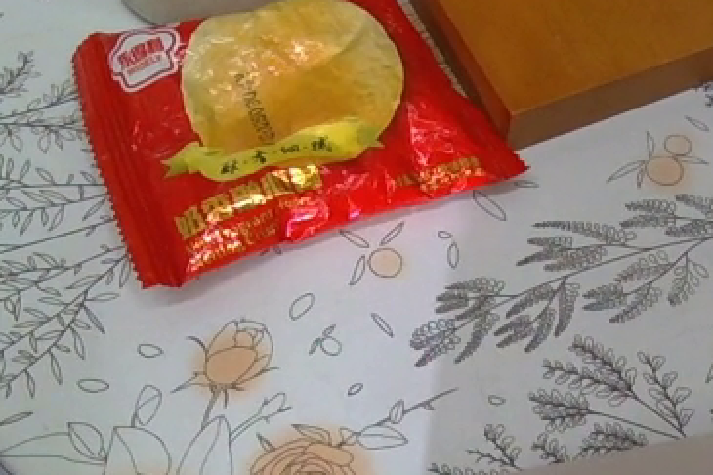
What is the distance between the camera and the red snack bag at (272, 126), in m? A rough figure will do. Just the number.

0.21

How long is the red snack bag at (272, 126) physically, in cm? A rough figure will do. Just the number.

10

